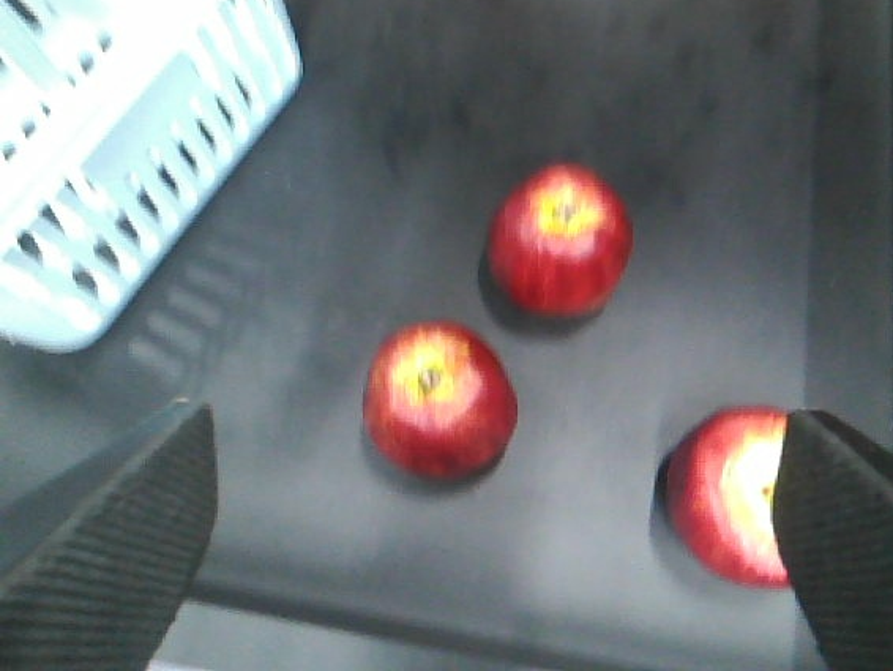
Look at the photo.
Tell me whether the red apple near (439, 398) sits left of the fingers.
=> yes
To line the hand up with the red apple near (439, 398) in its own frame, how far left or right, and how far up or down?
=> 2.7cm to the left and 10.5cm down
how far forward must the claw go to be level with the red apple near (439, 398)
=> 19.4cm
